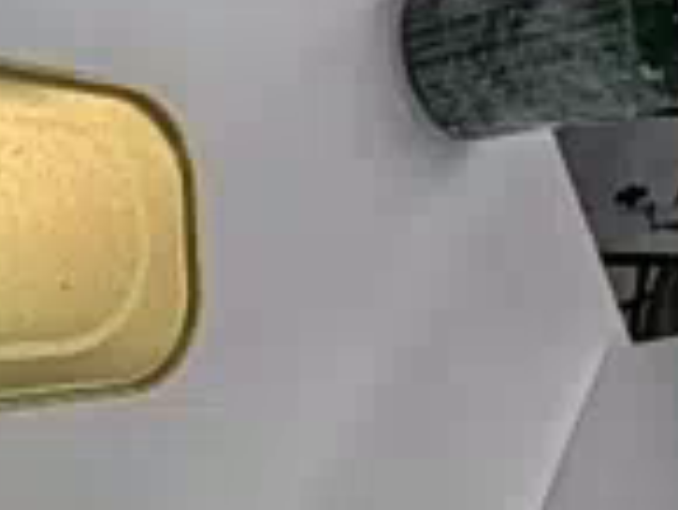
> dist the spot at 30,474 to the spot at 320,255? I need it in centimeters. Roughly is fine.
approx 11 centimeters
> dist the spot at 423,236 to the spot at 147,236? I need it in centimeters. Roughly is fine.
approx 18 centimeters
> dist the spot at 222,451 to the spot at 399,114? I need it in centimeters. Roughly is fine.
approx 14 centimeters
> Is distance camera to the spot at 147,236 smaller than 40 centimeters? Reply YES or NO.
YES
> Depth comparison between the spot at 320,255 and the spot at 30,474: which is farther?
The spot at 320,255 is the more distant one.
